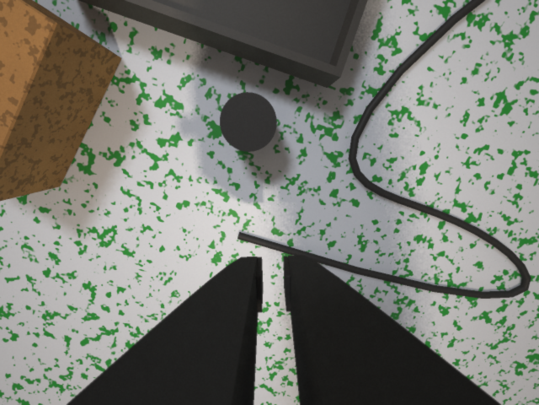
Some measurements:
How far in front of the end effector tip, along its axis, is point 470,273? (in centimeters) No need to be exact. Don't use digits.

Eight centimetres

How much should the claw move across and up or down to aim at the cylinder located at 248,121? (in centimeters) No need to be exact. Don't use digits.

Left one centimetre; up seven centimetres

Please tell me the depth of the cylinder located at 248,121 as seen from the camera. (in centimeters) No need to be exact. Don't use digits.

Fourteen centimetres

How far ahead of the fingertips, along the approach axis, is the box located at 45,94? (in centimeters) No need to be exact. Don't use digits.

Three centimetres

